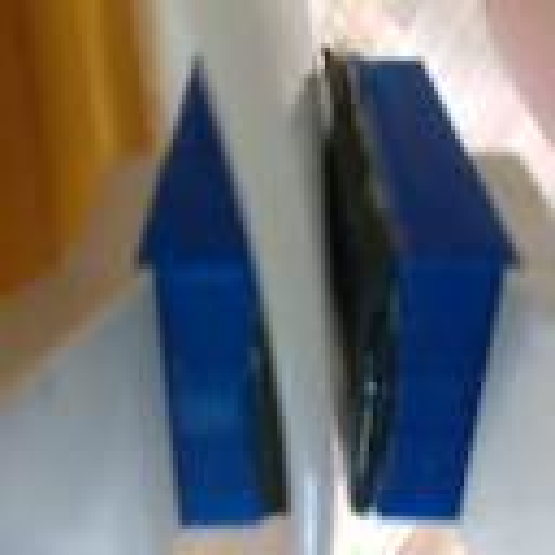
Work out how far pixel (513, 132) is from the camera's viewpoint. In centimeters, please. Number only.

27.1

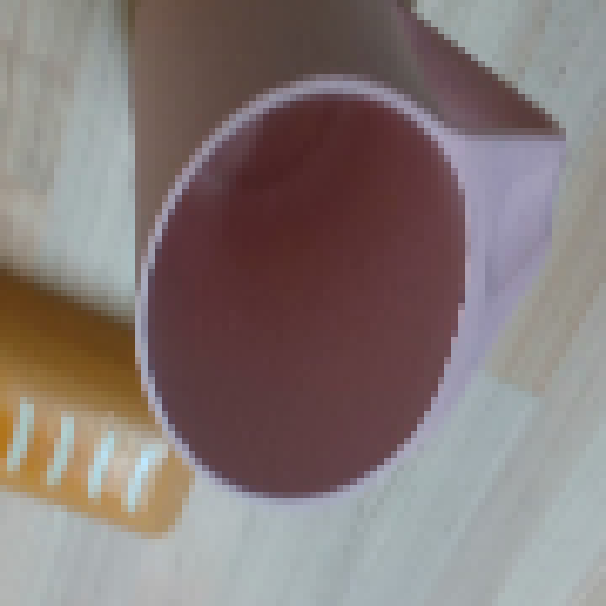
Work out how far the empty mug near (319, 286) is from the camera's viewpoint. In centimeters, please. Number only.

24.2

